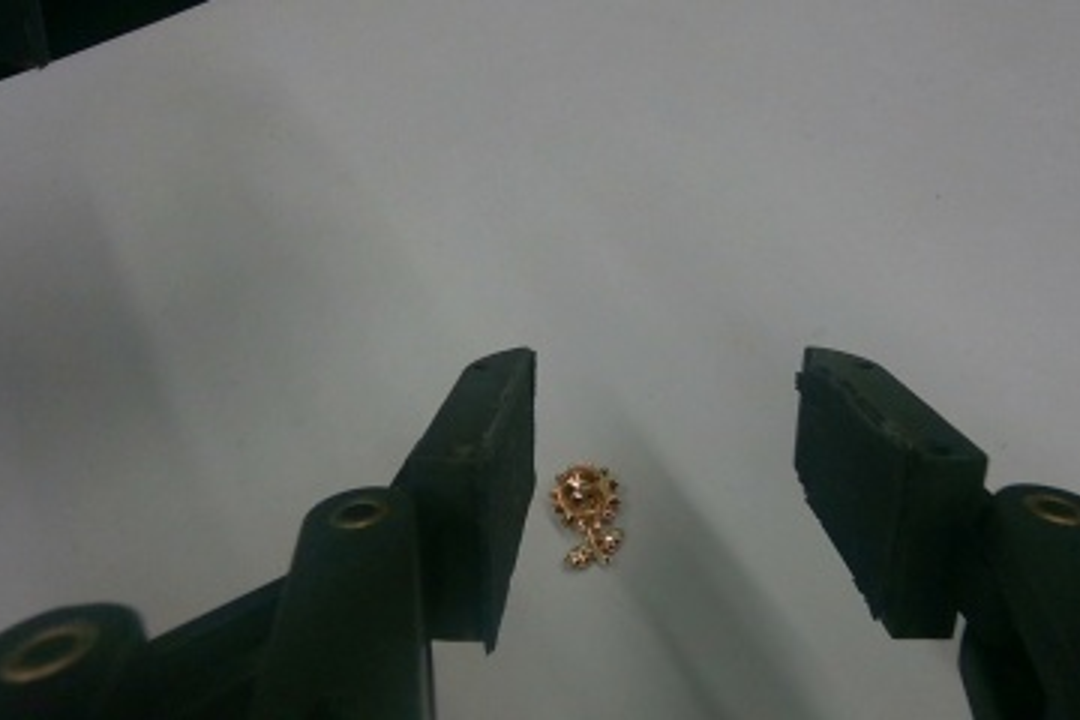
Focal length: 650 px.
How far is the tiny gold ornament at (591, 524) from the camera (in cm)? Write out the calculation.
Real size ≈ 2.1 cm
Edges: (578, 465), (599, 561)
Size in the image = sqrt((599 - 578)^2 + (561 - 465)^2) = 98 px
Distance = focal length * real size / size in the image = 650 * 2.1 / 98 = 13.9 cm
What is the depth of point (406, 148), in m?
0.203
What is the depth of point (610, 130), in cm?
20.1
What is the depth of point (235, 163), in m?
0.205
